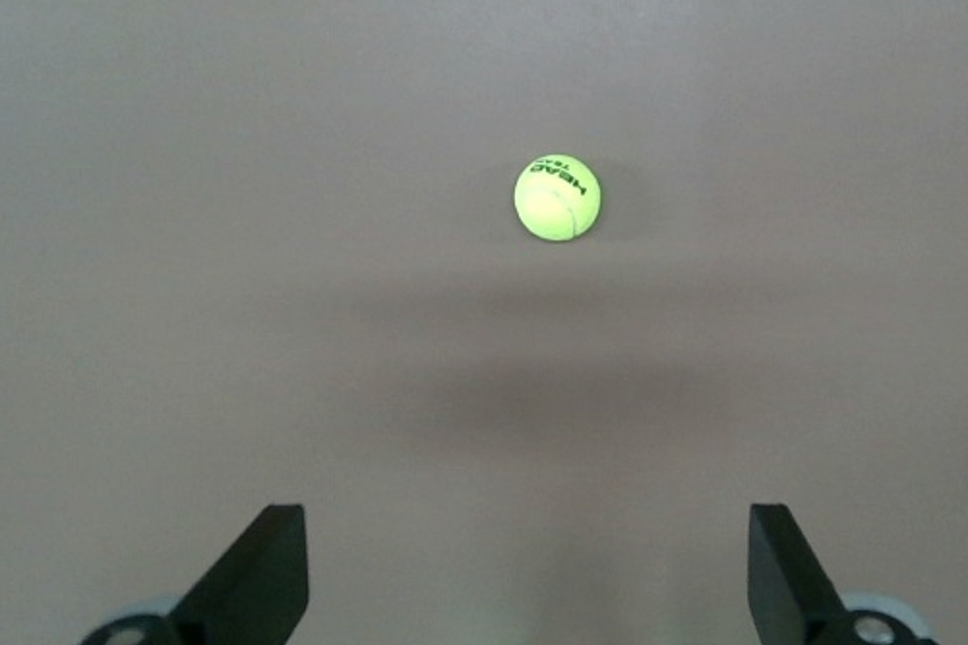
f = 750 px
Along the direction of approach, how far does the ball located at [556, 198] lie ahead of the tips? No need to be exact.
approx. 16 in
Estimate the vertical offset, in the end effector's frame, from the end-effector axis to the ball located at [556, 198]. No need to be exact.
up by 2 in
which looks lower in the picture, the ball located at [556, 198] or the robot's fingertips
the robot's fingertips
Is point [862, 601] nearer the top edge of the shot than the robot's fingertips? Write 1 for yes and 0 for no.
0
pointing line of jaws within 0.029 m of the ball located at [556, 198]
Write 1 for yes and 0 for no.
0
